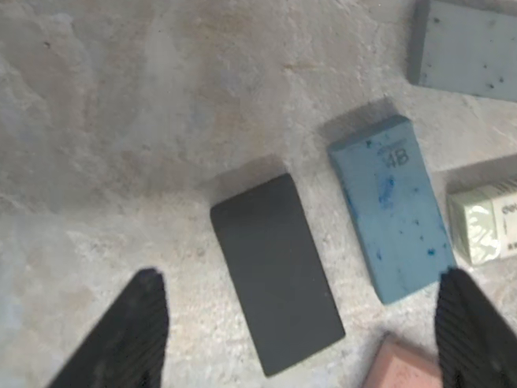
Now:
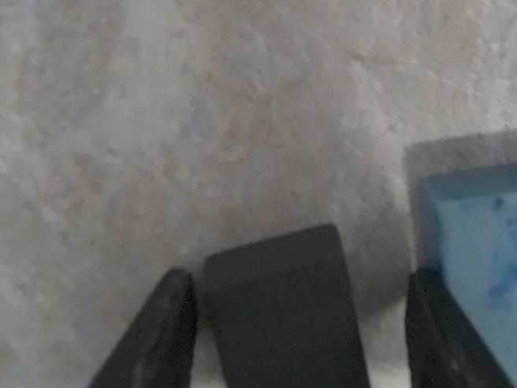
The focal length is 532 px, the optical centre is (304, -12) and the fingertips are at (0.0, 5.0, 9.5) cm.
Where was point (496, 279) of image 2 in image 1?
[380, 190]
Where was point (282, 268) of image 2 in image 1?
[259, 208]
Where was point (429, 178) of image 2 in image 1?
[342, 135]
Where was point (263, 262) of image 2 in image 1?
[247, 205]
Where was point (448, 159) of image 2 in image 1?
[352, 121]
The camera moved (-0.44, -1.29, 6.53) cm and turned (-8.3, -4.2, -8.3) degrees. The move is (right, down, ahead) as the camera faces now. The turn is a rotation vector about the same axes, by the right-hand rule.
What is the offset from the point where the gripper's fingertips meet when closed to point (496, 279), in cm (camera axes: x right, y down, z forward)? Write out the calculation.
Same point in image 1: (380, 190)
Lens distortion: small
Corrected for the turn = (380, 190) rotated by (8.3, 4.2, 8.3) degrees = (392, 119)
Parallax in y = 119 - 279 = -160 px
Pixels from centre = 119 - (-12) = 131 px
Depth = (focal length · move down - pixels from centre · move ahead) / parallax = (532 · (-1.29) - 131 · 6.53) / (-160) = (-686.28 - 855.43) / (-160) = -1541.71 / (-160) = 9.6 cm
Right of the camera ≈ 3.5 cm
Down from the camera ≈ 4.9 cm
Offset = (right, down, depth) - fingertips = (3.5, 4.9, 9.6) - (0.0, 5.0, 9.5) = (3.5, -0.1, 0.1) cm
Would closing now pinch that exact spot? maybe
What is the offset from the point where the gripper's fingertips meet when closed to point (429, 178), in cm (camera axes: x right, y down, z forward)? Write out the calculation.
Same point in image 1: (342, 135)
Lens distortion: small
Corrected for the turn = (342, 135) rotated by (8.3, 4.2, 8.3) degrees = (364, 62)
Parallax in y = 62 - 178 = -116 px
Pixels from centre = 62 - (-12) = 74 px
Depth = (focal length · move down - pixels from centre · move ahead) / parallax = (532 · (-1.29) - 74 · 6.53) / (-116) = (-686.28 - 483.22) / (-116) = -1169.5 / (-116) = 10.1 cm
Right of the camera ≈ 2.4 cm
Down from the camera ≈ 3.4 cm
Offset = (right, down, depth) - fingertips = (2.4, 3.4, 10.1) - (0.0, 5.0, 9.5) = (2.4, -1.6, 0.6) cm
Would closing now pinch that exact spot? maybe
